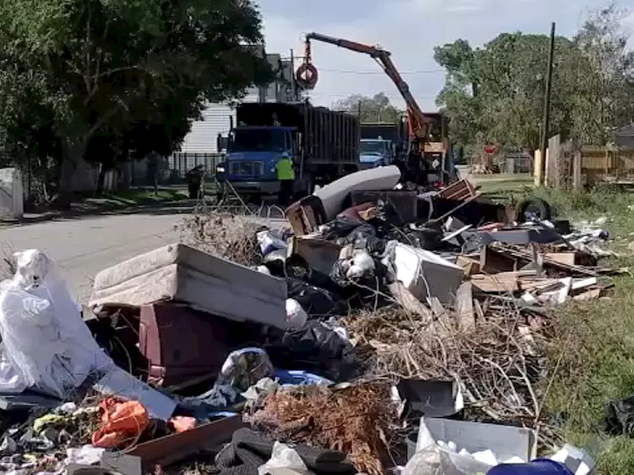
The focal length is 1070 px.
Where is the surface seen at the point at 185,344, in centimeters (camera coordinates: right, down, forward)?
(-97, 79, 792)

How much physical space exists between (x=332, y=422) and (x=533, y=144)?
65.2 m

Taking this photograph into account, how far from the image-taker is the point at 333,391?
6910mm

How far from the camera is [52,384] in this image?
7075 mm

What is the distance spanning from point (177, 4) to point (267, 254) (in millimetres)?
21502

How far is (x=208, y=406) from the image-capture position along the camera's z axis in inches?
285

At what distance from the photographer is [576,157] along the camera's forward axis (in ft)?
112

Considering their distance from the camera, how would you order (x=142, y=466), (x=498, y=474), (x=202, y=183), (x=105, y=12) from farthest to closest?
(x=105, y=12) > (x=202, y=183) > (x=142, y=466) > (x=498, y=474)

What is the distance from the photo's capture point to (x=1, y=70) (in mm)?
32881

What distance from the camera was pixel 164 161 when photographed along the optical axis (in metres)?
59.2

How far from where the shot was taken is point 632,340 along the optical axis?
9267mm

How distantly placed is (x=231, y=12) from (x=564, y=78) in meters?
26.5

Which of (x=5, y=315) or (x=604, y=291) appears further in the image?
(x=604, y=291)

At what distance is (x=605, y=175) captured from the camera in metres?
40.0

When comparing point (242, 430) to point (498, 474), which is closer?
point (498, 474)

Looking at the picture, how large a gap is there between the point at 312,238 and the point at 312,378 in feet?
18.5

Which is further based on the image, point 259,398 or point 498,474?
point 259,398

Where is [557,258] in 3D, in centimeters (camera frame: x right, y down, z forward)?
(318, 28, 1432)

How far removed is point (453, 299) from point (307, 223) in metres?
6.01

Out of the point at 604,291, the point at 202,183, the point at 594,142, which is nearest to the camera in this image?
the point at 604,291

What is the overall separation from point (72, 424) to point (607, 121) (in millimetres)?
48586

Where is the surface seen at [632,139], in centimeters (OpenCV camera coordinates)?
(2128, -662, 7300)

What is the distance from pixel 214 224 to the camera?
14114 millimetres
